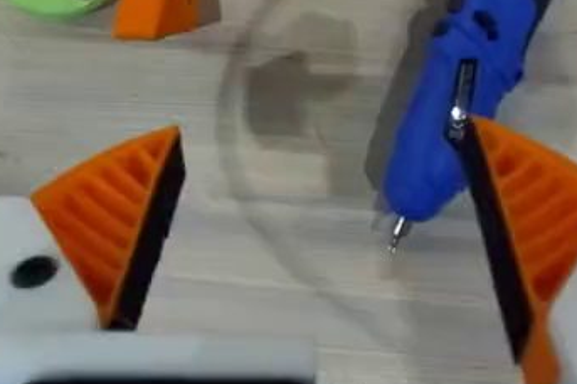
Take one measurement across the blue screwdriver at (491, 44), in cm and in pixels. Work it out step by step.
Real span ≈ 4.9 cm
Edge pixels: (437, 23), (523, 57)
Apparent span = √((523 − 437)² + (57 − 23)²) = 92 px
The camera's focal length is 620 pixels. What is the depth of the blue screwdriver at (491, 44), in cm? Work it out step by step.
Depth = focal length × real span ÷ apparent span = 620 × 4.9 ÷ 92 = 33.0 cm
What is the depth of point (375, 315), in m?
0.398
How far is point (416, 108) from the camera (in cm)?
33.7
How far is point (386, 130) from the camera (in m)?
0.375
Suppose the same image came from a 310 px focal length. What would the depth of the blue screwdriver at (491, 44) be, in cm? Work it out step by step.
Depth = focal length × real span ÷ apparent span = 310 × 4.9 ÷ 92 = 16.5 cm
